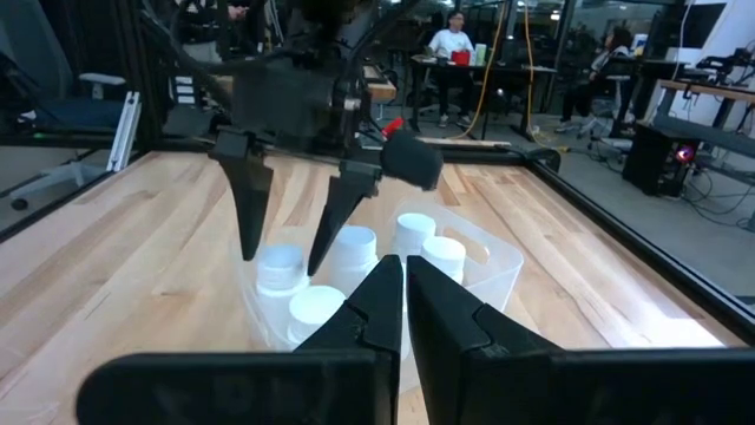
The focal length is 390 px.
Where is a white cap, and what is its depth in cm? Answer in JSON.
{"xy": [315, 302], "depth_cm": 24.0}
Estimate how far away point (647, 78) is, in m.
3.662
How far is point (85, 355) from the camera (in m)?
0.285
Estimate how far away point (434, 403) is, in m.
0.079
